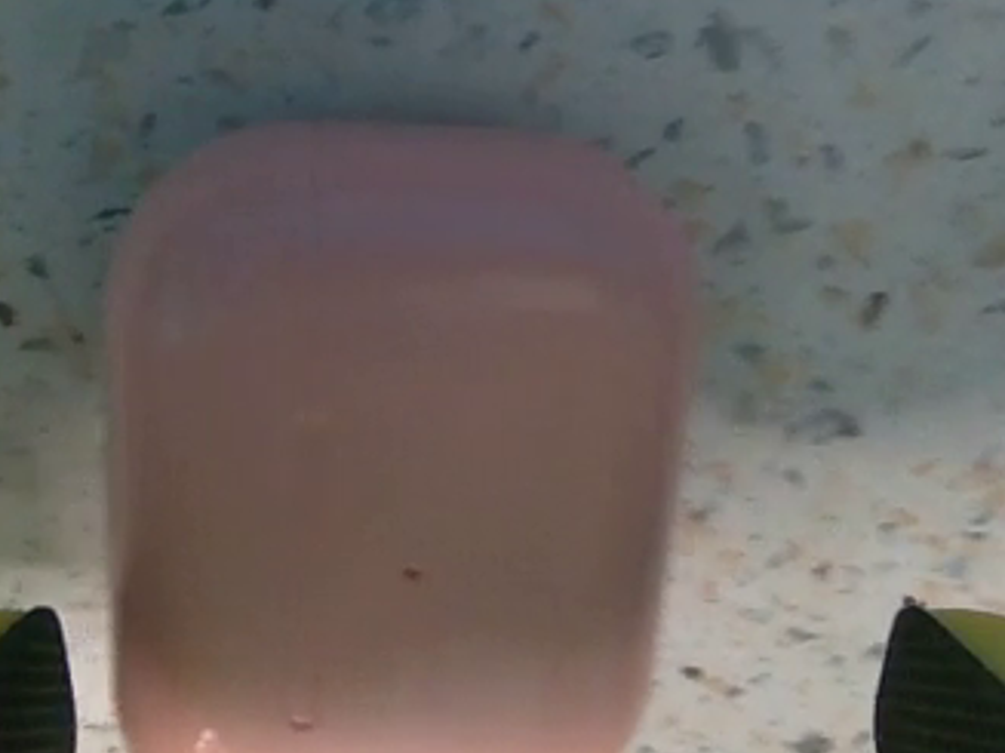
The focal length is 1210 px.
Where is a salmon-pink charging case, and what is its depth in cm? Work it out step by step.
Pixel: (401, 348)
Endpoints: (112, 485), (674, 485)
Size in the image = 674 − 112 = 562 px
Real size ≈ 4.3 cm
Distance = focal length × real size / size in the image = 1210 × 4.3 / 562 = 9.3 cm
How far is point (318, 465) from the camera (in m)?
0.086
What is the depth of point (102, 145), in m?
0.096
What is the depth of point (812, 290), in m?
0.108
